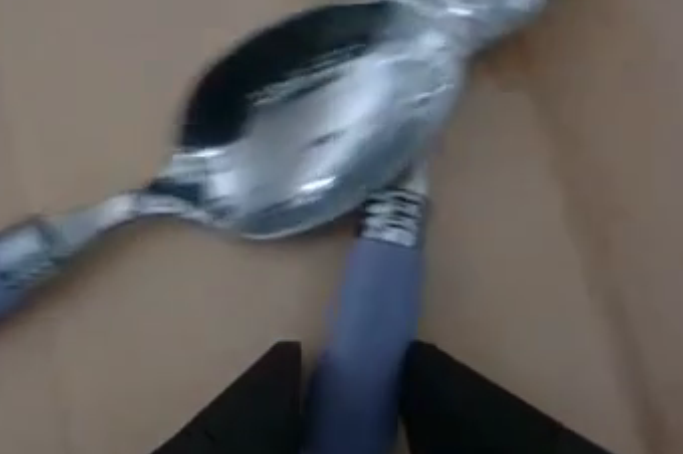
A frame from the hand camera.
The gap between the jaw tips and the lavender-handled utensil at (352,404) is about 18mm.
